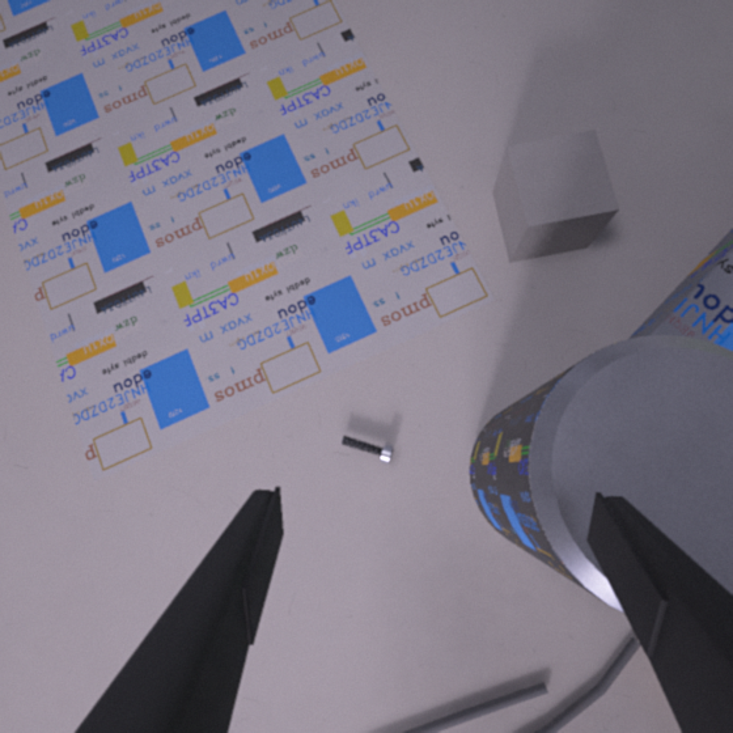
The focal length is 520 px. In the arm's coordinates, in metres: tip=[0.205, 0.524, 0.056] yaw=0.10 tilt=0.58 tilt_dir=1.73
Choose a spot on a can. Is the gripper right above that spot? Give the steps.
Can: pixel (617, 444)
Where the gripper would land: (417, 490)
Error right in the picture ≈ 0.042 m
Error up in the picture ≈ 0.015 m
Picture right, in the arm's axes = (cos(yaw), sin(yaw)) = (cos(0.10), sin(0.10)) = (0.995, 0.100)
Picture up, in the arm's axes = (-sin(yaw), cos(yaw)) = (-0.100, 0.995)
Move = error right × picture right + error up × picture up = 0.042 × (0.995, 0.100) + 0.015 × (-0.100, 0.995) = (0.040, 0.019) m
Target = tip + move = (0.205, 0.524) + (0.040, 0.019) = (0.245, 0.543) m
Distance to move = √(0.040² + 0.019²) = 0.044 m
Lined up (within 0.02 m)? 0.044 ≥ 0.02, so no
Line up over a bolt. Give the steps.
Bolt: pixel (369, 448)
Where the gripper would land: (417, 490)
Error right in the picture ≈ -0.021 m
Error up in the picture ≈ 0.018 m
Picture right, in the arm's axes = (cos(yaw), sin(yaw)) = (cos(0.10), sin(0.10)) = (0.995, 0.100)
Picture up, in the arm's axes = (-sin(yaw), cos(yaw)) = (-0.100, 0.995)
Move = error right × picture right + error up × picture up = -0.021 × (0.995, 0.100) + 0.018 × (-0.100, 0.995) = (-0.023, 0.016) m
Target = tip + move = (0.205, 0.524) + (-0.023, 0.016) = (0.182, 0.540) m
Distance to move = √((-0.023)² + 0.016²) = 0.028 m
Already lined up (within 0.02 m)? 0.028 ≥ 0.02, so no
